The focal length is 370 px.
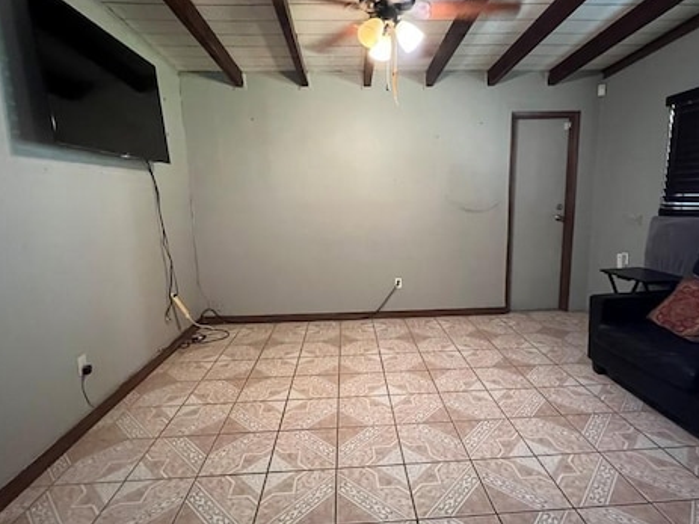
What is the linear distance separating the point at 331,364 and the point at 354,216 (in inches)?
60.0

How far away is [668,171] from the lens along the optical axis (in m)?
2.82

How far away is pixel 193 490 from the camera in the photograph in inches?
65.4

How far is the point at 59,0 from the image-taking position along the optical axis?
1.82 meters

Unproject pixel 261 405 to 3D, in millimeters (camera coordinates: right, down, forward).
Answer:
(-526, 877, 2335)

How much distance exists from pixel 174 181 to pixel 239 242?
0.79 metres

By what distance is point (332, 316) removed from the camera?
3.91m

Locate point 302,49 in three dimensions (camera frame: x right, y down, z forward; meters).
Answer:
(-0.36, -1.68, 2.98)

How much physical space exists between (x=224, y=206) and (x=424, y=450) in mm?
2854

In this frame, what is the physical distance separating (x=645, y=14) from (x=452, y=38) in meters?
1.20

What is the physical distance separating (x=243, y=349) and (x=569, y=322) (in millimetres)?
3067

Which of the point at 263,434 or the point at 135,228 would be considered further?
the point at 135,228

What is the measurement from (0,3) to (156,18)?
1.01m

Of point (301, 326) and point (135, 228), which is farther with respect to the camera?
point (301, 326)

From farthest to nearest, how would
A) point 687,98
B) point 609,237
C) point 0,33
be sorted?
point 609,237 > point 687,98 > point 0,33

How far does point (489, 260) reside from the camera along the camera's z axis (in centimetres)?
383

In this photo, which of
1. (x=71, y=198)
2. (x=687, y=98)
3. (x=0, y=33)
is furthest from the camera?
(x=687, y=98)

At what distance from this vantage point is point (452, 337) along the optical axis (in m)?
3.33

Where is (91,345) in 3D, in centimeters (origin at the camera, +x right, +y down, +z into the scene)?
(-147, 47, 223)

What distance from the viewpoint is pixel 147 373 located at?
9.14 feet

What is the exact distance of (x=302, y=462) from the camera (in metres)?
1.80

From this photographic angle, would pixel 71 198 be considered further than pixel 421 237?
No

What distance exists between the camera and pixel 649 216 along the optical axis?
301 cm
